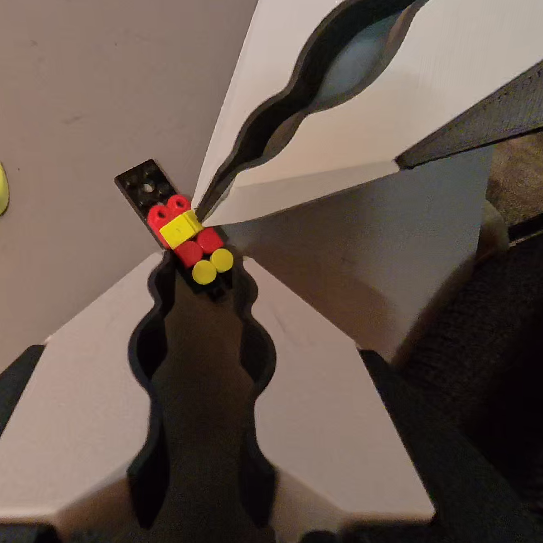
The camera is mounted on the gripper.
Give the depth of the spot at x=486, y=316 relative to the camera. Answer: Roughly 7 inches.
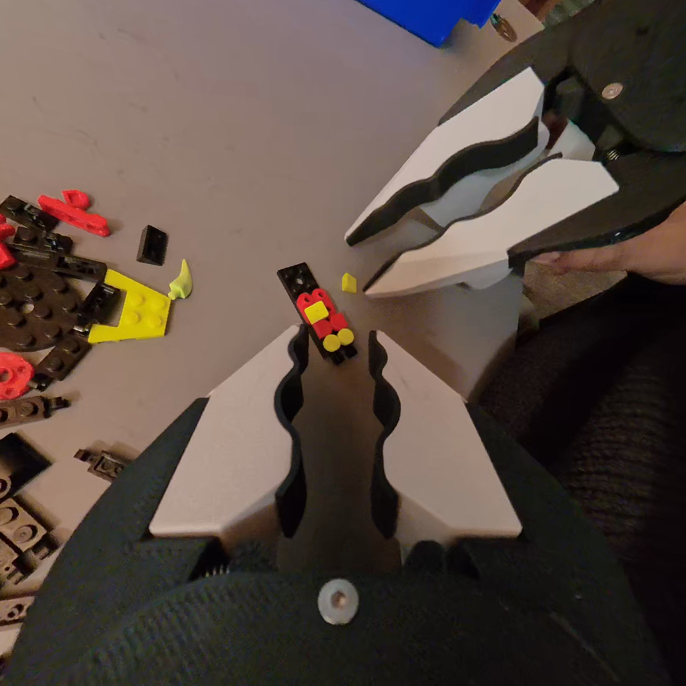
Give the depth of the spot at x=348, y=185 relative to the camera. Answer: Roughly 8 inches.
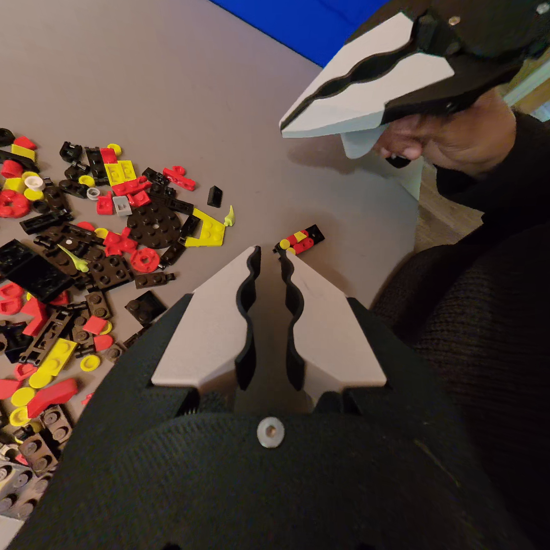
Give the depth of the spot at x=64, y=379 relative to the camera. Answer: Roughly 5 inches.
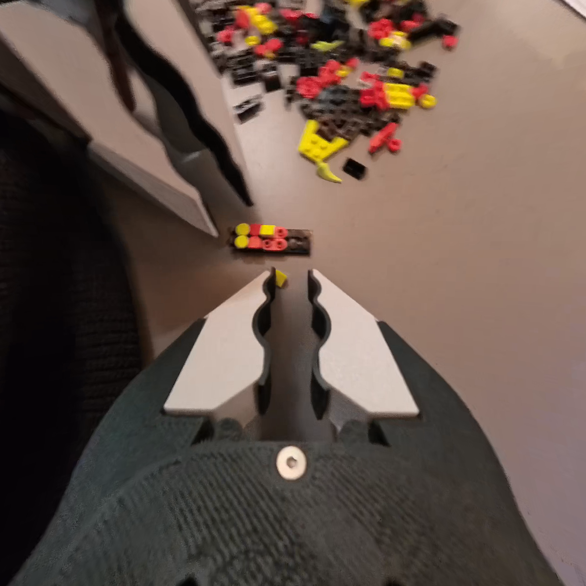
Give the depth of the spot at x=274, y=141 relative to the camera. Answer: Roughly 7 inches.
